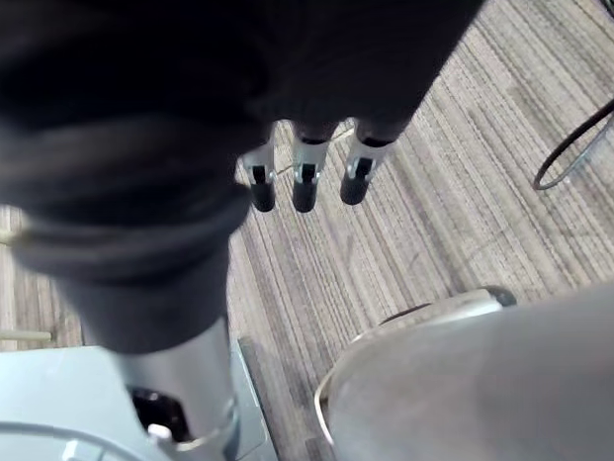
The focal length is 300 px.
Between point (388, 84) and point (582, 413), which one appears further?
point (582, 413)

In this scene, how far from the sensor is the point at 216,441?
0.078 m

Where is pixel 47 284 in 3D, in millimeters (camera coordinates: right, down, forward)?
(-630, 131, 699)

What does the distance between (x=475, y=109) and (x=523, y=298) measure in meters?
0.278

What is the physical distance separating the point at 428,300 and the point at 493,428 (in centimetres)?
31.1

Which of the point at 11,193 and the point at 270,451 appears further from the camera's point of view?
the point at 270,451

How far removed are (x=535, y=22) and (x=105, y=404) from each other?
730mm

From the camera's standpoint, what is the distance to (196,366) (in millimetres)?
64

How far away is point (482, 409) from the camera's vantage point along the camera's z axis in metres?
0.144

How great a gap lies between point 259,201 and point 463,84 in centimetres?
46.2

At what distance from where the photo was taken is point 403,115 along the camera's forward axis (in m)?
0.084

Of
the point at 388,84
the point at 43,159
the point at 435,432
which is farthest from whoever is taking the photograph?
the point at 435,432

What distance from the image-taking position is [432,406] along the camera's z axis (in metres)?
0.159

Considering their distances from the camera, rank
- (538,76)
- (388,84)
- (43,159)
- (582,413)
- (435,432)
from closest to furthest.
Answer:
(43,159) < (388,84) < (582,413) < (435,432) < (538,76)

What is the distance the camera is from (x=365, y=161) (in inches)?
5.90

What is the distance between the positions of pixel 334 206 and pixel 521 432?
0.424 m

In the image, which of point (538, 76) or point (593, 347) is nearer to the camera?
point (593, 347)

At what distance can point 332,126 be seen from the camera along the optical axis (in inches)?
4.45

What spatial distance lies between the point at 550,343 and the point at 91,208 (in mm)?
191

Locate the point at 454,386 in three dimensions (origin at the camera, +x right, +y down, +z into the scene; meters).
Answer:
(0.079, 0.083, 0.158)

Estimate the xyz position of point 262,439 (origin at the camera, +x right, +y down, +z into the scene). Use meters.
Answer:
(-0.068, 0.317, 0.437)

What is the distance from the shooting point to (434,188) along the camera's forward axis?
1.519ft

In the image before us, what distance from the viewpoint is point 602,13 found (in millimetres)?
406
